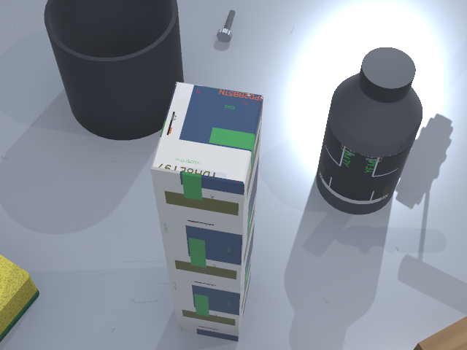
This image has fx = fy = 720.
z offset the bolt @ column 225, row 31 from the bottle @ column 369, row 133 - 14.6 centimeters
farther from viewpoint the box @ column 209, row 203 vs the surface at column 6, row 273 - the surface at column 6, row 273
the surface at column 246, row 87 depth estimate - 54.8 centimeters
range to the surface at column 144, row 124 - 51.0 centimeters
